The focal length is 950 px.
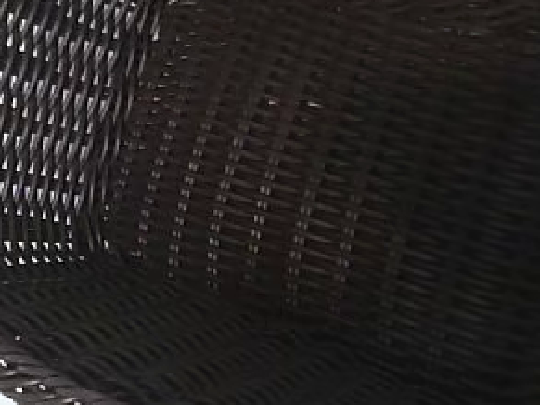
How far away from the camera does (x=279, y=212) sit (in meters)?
0.36

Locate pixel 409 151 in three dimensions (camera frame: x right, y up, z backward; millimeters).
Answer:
(50, 18, -340)

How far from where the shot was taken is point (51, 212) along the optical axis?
15.88 inches

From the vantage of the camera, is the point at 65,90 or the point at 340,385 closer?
the point at 340,385

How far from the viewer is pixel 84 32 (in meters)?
0.41

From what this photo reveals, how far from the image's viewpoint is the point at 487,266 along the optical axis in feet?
1.02

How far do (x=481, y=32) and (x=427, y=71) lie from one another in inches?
0.90

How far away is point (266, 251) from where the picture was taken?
1.177ft

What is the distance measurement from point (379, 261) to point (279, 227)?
0.04 metres

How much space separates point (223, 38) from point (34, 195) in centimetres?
10.2

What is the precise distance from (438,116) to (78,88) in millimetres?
159

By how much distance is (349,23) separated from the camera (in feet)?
1.21

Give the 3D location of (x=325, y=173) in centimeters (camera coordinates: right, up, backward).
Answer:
(2.1, 1.1, -35.3)

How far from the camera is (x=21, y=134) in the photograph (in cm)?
39.8

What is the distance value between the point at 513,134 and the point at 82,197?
7.33 inches

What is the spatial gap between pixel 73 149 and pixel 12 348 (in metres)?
0.13

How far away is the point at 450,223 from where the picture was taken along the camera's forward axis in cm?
32.2

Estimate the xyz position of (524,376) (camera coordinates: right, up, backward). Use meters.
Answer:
(0.079, -0.054, -0.292)

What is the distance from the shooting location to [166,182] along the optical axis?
1.293 feet
